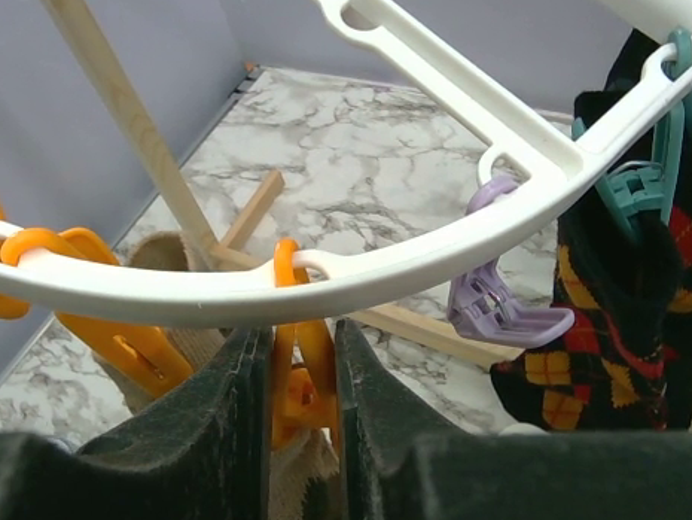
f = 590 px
Input: What's the camera's distance to pixel <314, 27>? Roughly is fine. Write numbers in words.
Output: Seventy-eight centimetres.
Input: Which is nearer to the camera, would you say: pixel <530, 15> or pixel <551, 164>?
Output: Pixel <551, 164>.
Input: please estimate depth for pixel <529, 359>
Roughly is fine. Write numbers in words.
Output: Thirty-nine centimetres.
Input: Pixel <530, 39> and pixel <171, 186>: which is further from the camera?
Output: Pixel <530, 39>.
